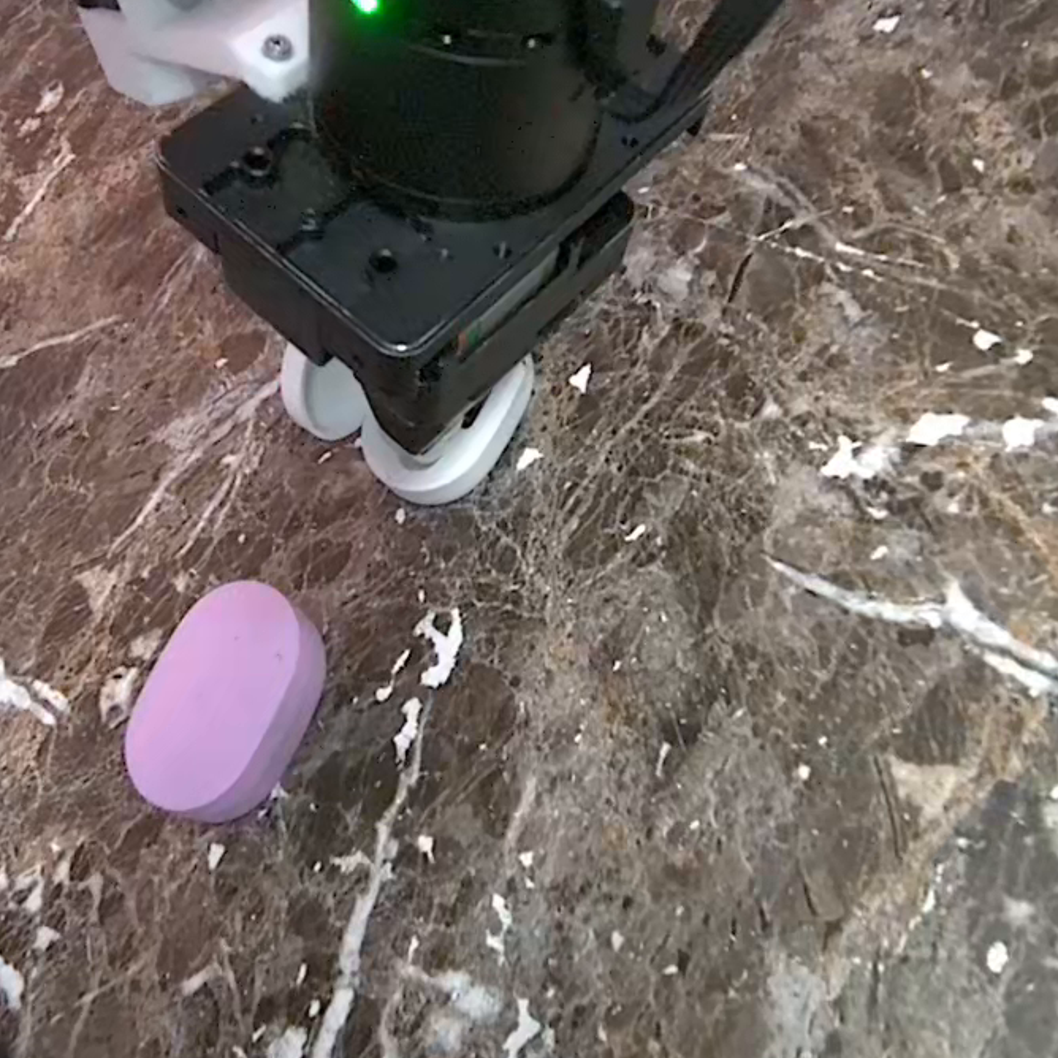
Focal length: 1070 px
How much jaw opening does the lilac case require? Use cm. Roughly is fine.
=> 4 cm
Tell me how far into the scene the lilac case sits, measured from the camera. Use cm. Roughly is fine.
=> 28 cm
